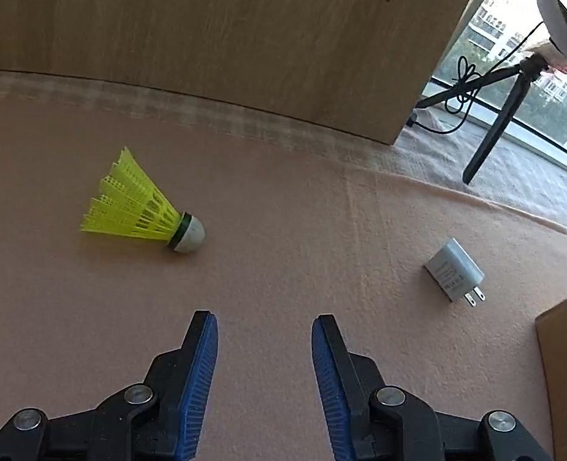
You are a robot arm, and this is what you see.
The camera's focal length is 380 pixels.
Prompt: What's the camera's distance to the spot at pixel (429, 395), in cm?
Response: Approximately 25.8 centimetres.

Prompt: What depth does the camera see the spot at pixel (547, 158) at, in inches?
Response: Approximately 24.2 inches.

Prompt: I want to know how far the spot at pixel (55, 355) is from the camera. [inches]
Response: Approximately 7.3 inches.

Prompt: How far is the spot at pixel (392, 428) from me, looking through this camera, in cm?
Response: Approximately 7.0 centimetres.

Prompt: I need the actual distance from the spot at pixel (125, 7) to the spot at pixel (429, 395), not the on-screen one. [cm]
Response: Approximately 41.1 centimetres.

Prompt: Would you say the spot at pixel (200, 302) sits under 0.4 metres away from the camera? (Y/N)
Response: Y.

